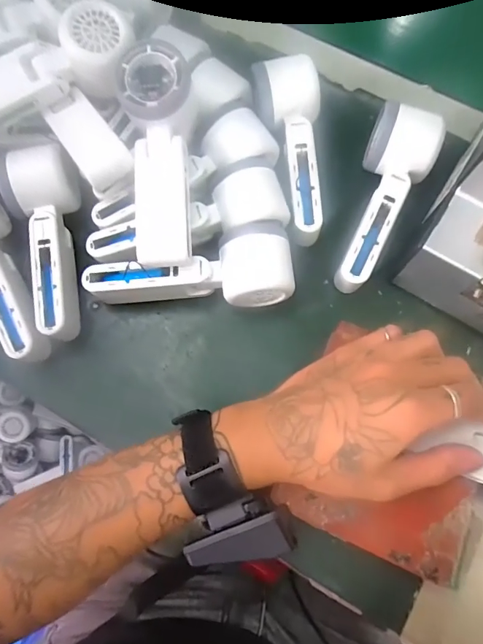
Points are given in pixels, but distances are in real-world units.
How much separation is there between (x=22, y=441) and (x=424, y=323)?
2.254 ft

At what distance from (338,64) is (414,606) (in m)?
0.481

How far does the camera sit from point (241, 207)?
14.04 inches

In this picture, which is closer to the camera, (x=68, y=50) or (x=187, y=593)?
(x=68, y=50)

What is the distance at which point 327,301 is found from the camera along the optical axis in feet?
1.253

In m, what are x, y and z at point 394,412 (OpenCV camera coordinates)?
(0.088, 0.052, 0.252)

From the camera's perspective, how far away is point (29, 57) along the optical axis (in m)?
0.343

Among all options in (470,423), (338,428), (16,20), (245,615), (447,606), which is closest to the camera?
(338,428)

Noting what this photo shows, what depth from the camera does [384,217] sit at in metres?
0.355

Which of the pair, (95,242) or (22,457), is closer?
(95,242)

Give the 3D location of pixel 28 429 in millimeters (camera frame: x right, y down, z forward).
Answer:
(-366, 185, 754)

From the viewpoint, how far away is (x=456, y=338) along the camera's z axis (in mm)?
370

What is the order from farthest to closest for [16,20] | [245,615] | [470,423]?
1. [245,615]
2. [16,20]
3. [470,423]

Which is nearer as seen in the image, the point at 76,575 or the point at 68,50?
the point at 76,575

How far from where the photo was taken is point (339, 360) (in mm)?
298

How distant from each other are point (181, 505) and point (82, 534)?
0.060 meters

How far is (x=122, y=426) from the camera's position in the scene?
36.1 cm

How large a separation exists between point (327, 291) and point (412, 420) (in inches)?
6.17

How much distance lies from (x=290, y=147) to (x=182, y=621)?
0.445 meters

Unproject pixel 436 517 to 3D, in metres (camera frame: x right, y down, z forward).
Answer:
(0.132, 0.132, 0.298)

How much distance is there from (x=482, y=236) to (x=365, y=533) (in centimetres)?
22.0

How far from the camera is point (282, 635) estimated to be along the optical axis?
1.420ft

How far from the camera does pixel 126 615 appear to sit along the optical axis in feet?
1.340
